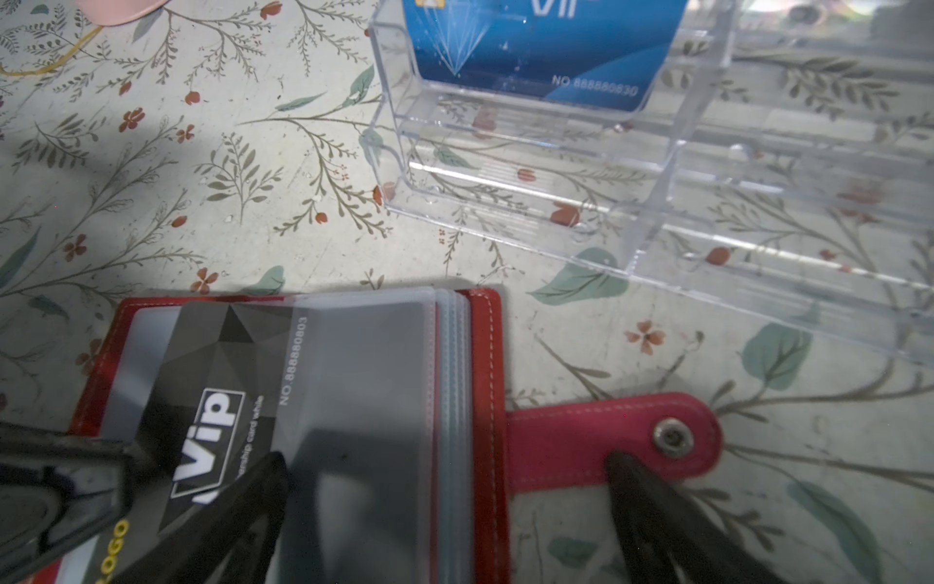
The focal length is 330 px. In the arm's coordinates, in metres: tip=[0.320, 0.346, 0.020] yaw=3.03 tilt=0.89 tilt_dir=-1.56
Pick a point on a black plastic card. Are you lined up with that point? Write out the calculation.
Black plastic card: pixel (218, 364)
Going straight down, the gripper lands at: (454, 473)
Offset right in the picture ≈ -0.077 m
Offset up in the picture ≈ 0.030 m
Picture right, in the arm's axes = (cos(yaw), sin(yaw)) = (cos(3.03), sin(3.03)) = (-0.994, 0.111)
Picture up, in the arm's axes = (-sin(yaw), cos(yaw)) = (-0.111, -0.994)
Move = offset right × picture right + offset up × picture up = -0.077 × (-0.994, 0.111) + 0.030 × (-0.111, -0.994) = (0.073, -0.038) m
Target = tip + move = (0.320, 0.346) + (0.073, -0.038) = (0.393, 0.308) m
Distance to move = √(0.073² + (-0.038)²) = 0.082 m
Lined up (within 0.02 m)? 0.082 ≥ 0.02, so no
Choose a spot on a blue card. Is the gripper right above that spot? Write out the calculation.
Blue card: pixel (545, 50)
Going straight down, the gripper lands at: (454, 473)
Offset right in the picture ≈ 0.034 m
Offset up in the picture ≈ 0.113 m
Picture right, in the arm's axes = (cos(yaw), sin(yaw)) = (cos(3.03), sin(3.03)) = (-0.994, 0.111)
Picture up, in the arm's axes = (-sin(yaw), cos(yaw)) = (-0.111, -0.994)
Move = offset right × picture right + offset up × picture up = 0.034 × (-0.994, 0.111) + 0.113 × (-0.111, -0.994) = (-0.046, -0.109) m
Target = tip + move = (0.320, 0.346) + (-0.046, -0.109) = (0.274, 0.237) m
Distance to move = √((-0.046)² + (-0.109)²) = 0.118 m
Lined up (within 0.02 m)? 0.118 ≥ 0.02, so no
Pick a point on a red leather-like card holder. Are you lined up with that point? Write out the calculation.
Red leather-like card holder: pixel (487, 404)
Going straight down, the gripper lands at: (454, 473)
Offset right in the picture ≈ 0.010 m
Offset up in the picture ≈ 0.018 m
Picture right, in the arm's axes = (cos(yaw), sin(yaw)) = (cos(3.03), sin(3.03)) = (-0.994, 0.111)
Picture up, in the arm's axes = (-sin(yaw), cos(yaw)) = (-0.111, -0.994)
Move = offset right × picture right + offset up × picture up = 0.010 × (-0.994, 0.111) + 0.018 × (-0.111, -0.994) = (-0.012, -0.017) m
Target = tip + move = (0.320, 0.346) + (-0.012, -0.017) = (0.308, 0.329) m
Distance to move = √((-0.012)² + (-0.017)²) = 0.021 m
Lined up (within 0.02 m)? 0.021 ≥ 0.02, so no
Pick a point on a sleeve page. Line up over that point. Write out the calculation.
Sleeve page: pixel (373, 385)
Going straight down, the gripper lands at: (454, 473)
Offset right in the picture ≈ -0.025 m
Offset up in the picture ≈ 0.023 m
Picture right, in the arm's axes = (cos(yaw), sin(yaw)) = (cos(3.03), sin(3.03)) = (-0.994, 0.111)
Picture up, in the arm's axes = (-sin(yaw), cos(yaw)) = (-0.111, -0.994)
Move = offset right × picture right + offset up × picture up = -0.025 × (-0.994, 0.111) + 0.023 × (-0.111, -0.994) = (0.022, -0.026) m
Target = tip + move = (0.320, 0.346) + (0.022, -0.026) = (0.342, 0.320) m
Distance to move = √(0.022² + (-0.026)²) = 0.034 m
Lined up before moving (within 0.02 m)? 0.034 ≥ 0.02, so no
